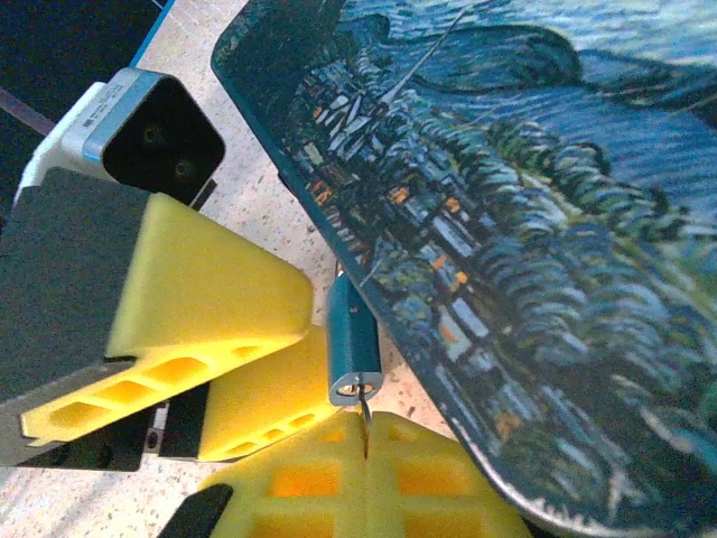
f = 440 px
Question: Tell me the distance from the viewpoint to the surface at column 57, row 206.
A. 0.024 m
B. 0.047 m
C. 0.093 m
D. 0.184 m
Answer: C

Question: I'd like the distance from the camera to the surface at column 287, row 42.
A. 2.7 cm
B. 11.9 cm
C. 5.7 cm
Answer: B

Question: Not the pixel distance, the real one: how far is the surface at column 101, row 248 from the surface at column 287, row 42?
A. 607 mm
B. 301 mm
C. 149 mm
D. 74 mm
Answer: D

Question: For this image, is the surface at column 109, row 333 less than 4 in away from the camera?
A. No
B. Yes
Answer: B

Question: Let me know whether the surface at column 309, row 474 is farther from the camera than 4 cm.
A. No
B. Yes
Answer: B

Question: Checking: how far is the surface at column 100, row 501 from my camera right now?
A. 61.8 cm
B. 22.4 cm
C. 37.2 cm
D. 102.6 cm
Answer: B

